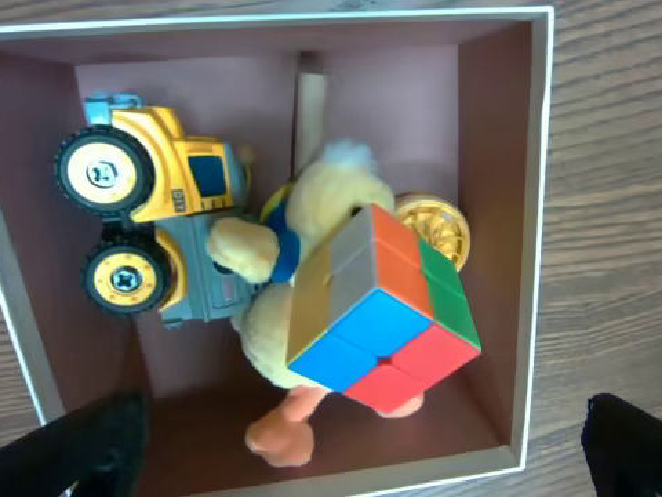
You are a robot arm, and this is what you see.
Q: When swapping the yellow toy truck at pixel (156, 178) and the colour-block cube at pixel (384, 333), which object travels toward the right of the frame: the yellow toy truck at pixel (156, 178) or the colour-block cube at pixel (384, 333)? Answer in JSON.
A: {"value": "the yellow toy truck"}
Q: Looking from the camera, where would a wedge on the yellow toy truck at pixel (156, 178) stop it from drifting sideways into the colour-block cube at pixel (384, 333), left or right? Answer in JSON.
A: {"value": "right"}
